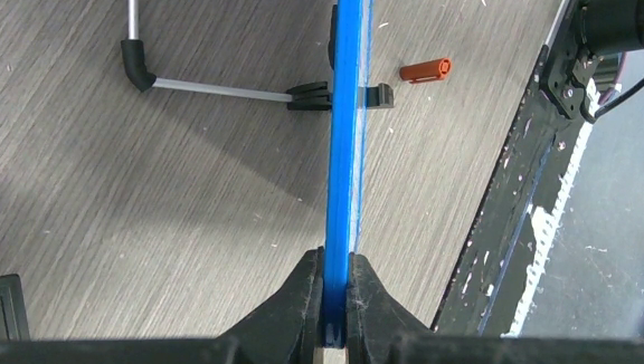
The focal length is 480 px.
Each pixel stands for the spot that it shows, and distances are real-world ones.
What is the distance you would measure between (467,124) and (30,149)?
0.327m

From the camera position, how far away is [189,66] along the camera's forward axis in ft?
0.904

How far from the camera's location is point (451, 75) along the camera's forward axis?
0.404m

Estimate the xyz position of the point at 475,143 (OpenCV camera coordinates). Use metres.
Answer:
(0.137, -0.034, 0.428)

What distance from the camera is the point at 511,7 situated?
44.9cm

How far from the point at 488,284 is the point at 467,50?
0.214 metres

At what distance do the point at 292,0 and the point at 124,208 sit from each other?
16.4 centimetres

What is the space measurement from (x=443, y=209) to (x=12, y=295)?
0.309m

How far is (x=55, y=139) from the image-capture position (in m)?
0.239

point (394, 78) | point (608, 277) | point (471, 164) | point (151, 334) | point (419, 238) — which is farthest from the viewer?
point (608, 277)

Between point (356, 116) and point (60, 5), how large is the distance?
0.640 feet

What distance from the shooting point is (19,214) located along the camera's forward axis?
23.1cm

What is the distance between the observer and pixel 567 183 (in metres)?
0.522

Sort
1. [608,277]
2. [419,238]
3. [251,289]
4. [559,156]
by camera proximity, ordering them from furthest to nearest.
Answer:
[608,277] → [559,156] → [419,238] → [251,289]

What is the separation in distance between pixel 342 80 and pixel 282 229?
0.695ft

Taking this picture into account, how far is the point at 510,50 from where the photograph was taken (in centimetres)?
45.1

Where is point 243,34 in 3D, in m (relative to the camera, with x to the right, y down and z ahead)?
(-0.047, -0.088, 0.293)

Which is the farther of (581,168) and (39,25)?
(581,168)

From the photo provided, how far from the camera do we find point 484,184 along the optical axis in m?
0.439

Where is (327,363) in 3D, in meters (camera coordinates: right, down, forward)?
(0.001, 0.039, 0.102)

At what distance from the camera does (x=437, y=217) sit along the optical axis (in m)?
0.403

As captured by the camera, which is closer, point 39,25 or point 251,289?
point 39,25
